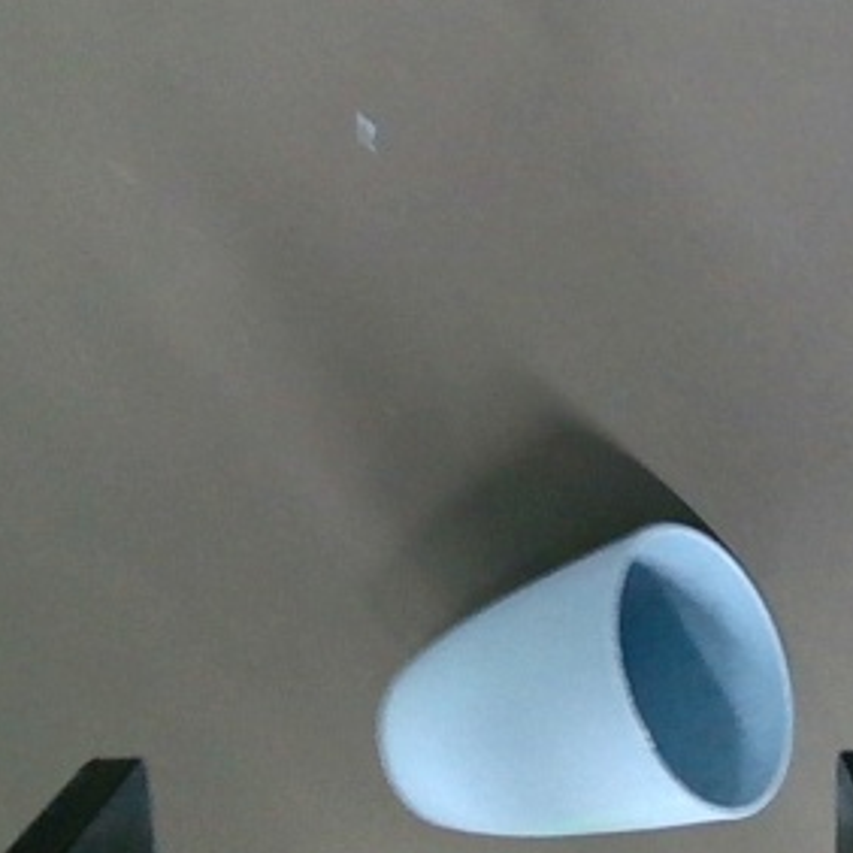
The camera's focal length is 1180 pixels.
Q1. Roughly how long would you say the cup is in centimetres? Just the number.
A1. 12.2

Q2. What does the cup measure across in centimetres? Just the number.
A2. 7.1

